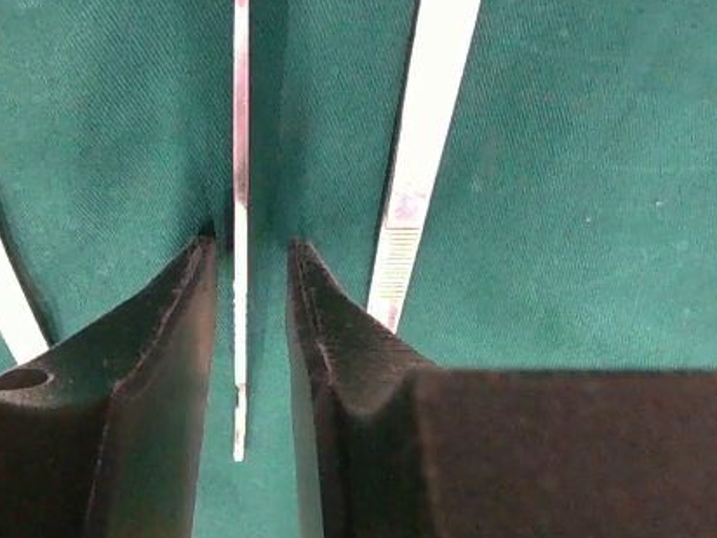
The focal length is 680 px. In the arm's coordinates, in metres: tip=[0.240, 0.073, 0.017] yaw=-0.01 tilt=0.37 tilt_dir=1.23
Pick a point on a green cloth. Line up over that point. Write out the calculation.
Green cloth: pixel (644, 147)
Where the gripper would land: (249, 258)
Offset right in the image ≈ 0.087 m
Offset up in the image ≈ 0.023 m
Image right, in the arm's axes = (cos(yaw), sin(yaw)) = (cos(-0.01), sin(-0.01)) = (1.000, -0.010)
Image up, in the arm's axes = (-sin(yaw), cos(yaw)) = (0.010, 1.000)
Move = offset right × image right + offset up × image up = 0.087 × (1.000, -0.010) + 0.023 × (0.010, 1.000) = (0.087, 0.022) m
Goal = tip + move = (0.240, 0.073) + (0.087, 0.022) = (0.327, 0.095) m
Distance to move = √(0.087² + 0.022²) = 0.090 m
Lined up before moving (within 0.02 m)? 0.090 ≥ 0.02, so no
